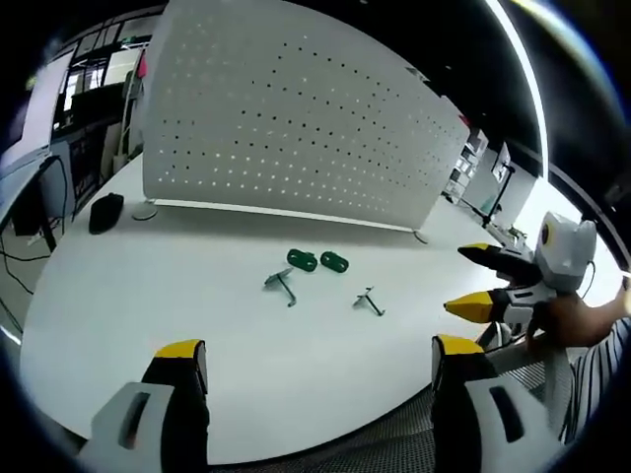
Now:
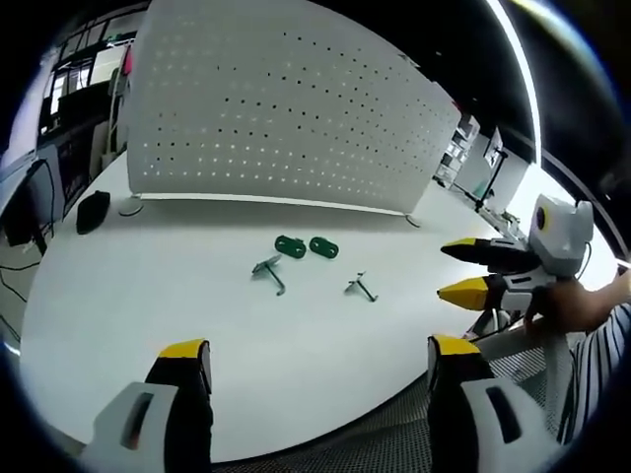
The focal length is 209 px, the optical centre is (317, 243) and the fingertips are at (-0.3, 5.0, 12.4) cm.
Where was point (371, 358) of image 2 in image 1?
[376, 370]
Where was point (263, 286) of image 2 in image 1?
[274, 297]
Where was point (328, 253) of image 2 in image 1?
[338, 268]
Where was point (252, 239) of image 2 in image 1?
[265, 252]
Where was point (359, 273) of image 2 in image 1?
[368, 288]
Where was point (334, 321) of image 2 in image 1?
[342, 334]
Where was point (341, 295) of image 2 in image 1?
[350, 309]
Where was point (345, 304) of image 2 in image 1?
[353, 318]
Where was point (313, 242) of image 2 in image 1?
[323, 257]
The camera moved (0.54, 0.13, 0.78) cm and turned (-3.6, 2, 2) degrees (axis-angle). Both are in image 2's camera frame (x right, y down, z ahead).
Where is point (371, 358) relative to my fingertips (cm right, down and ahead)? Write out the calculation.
Same point in image 1: (376, 370)
Lens distortion: too large to triangulate
Depth by eye ≈ 20.4 cm
Right of the camera ≈ 6.0 cm
Down from the camera ≈ 12.9 cm
From the fingertips = (right, down, depth) - fingertips = (6.0, 12.9, 20.4) - (-0.3, 5.0, 12.4) = (6.3, 7.9, 8.0) cm
Between the fingers? no
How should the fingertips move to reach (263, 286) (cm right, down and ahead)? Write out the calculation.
Same point in image 1: (274, 297)
Lens distortion: small
With the camera's turn undone = (274, 297) rotated by (3.6, -2, -2) degrees = (269, 285)
Shift in x = 269 - 263 = 6 px, too small to triangulate
Depth by eye ≈ 23.8 cm
Right of the camera ≈ -6.3 cm
Down from the camera ≈ 5.1 cm
From the fingertips = (right, down, depth) - fingertips = (-6.3, 5.1, 23.8) - (-0.3, 5.0, 12.4) = (-6.0, 0.1, 11.4) cm
Between the fingers? no
